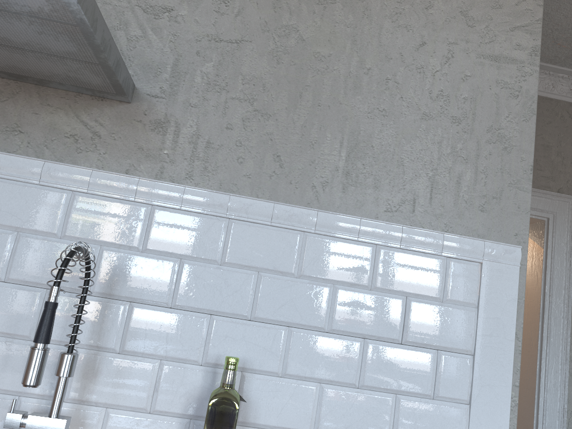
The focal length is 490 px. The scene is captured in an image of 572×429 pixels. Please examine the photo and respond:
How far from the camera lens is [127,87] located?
4.05 feet

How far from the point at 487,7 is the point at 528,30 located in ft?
0.46

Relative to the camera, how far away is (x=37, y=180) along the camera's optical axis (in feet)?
3.89

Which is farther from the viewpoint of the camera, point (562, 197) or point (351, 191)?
point (562, 197)

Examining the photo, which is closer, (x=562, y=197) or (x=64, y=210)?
(x=64, y=210)

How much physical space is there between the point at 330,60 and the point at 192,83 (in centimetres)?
39

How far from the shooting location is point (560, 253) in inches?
138

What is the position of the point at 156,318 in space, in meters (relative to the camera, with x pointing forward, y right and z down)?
(1.16, -0.35, 0.25)

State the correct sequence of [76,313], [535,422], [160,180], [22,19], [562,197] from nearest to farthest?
1. [22,19]
2. [76,313]
3. [160,180]
4. [535,422]
5. [562,197]

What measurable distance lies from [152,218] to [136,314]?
0.76 ft

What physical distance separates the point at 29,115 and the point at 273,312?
0.79 metres

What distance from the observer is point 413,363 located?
123 cm

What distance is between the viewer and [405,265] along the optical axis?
4.16ft

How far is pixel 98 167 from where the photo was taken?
1254mm

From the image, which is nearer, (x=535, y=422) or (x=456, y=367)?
(x=456, y=367)

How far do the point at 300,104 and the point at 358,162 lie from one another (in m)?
0.23

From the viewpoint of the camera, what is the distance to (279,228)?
4.10ft

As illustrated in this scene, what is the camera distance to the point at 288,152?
4.36ft

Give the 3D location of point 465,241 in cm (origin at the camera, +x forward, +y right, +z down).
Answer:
(130, 42, 7)

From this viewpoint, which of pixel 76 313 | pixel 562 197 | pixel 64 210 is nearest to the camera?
pixel 76 313

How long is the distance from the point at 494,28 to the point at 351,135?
0.57m

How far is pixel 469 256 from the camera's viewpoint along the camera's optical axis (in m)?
1.30

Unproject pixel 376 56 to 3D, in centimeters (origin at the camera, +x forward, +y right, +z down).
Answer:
(142, 20, -45)
